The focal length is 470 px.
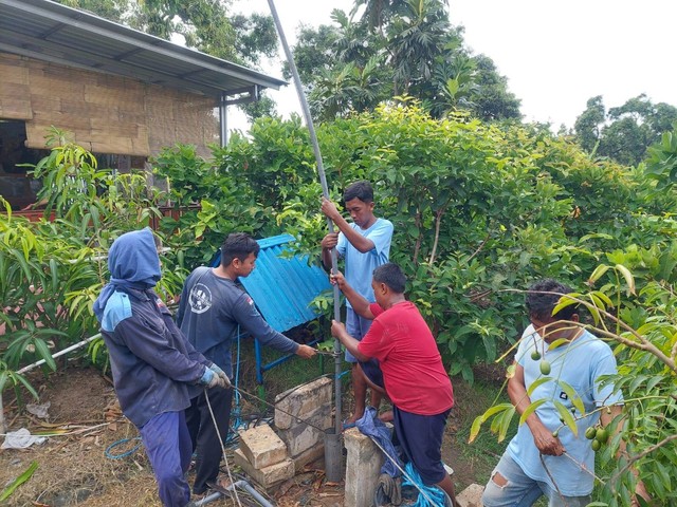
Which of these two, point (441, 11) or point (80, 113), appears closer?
point (80, 113)

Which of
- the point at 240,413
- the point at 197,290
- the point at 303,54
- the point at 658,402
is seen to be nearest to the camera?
the point at 658,402

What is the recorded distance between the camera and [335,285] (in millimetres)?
3314

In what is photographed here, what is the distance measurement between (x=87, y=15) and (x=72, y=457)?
5.71 meters

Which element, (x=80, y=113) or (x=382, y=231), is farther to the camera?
(x=80, y=113)

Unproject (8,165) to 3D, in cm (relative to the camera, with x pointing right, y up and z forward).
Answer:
(-574, 154, 820)

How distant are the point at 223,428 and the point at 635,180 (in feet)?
18.7

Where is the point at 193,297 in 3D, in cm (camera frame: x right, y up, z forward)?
(-101, -31, 328)

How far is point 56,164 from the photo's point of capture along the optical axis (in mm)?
4293

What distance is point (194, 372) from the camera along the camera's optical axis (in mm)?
2852

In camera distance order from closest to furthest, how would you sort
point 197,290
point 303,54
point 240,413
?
point 197,290 → point 240,413 → point 303,54

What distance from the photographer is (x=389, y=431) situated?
10.6 ft

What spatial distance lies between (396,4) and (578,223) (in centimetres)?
1140

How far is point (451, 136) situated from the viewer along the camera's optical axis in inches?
160

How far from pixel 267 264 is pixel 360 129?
208 cm

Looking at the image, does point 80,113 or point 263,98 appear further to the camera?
point 263,98

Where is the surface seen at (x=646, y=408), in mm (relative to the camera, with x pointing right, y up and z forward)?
(919, -462, 1401)

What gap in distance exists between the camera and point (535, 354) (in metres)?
1.54

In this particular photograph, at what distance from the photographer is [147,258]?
2693mm

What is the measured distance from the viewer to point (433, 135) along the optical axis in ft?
13.1

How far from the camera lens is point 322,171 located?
3.20m

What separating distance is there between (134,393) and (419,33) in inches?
529

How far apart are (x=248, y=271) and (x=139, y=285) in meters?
0.80
